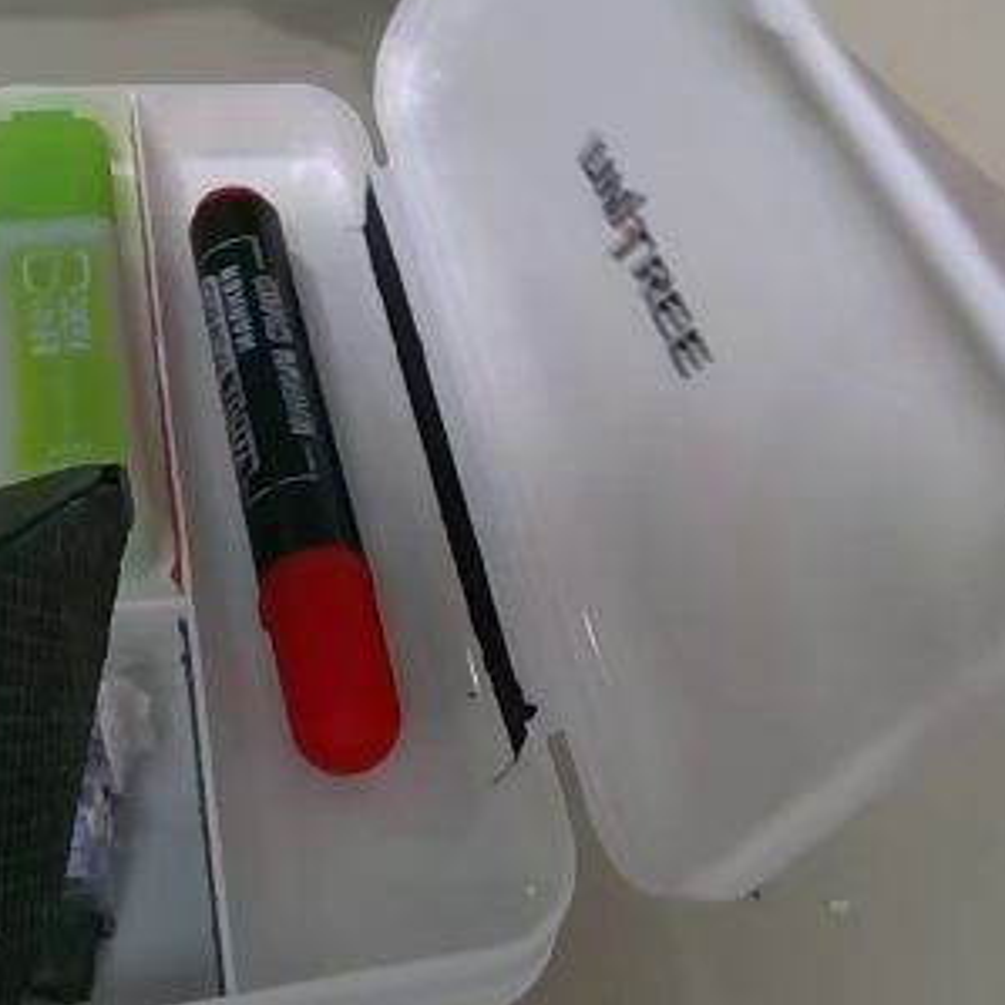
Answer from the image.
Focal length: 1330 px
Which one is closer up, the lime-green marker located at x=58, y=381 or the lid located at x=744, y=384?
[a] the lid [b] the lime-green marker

a

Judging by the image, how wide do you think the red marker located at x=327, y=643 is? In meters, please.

0.017m

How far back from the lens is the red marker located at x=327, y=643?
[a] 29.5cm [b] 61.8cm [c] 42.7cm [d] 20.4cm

d

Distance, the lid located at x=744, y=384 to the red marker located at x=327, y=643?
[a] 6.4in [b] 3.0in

b

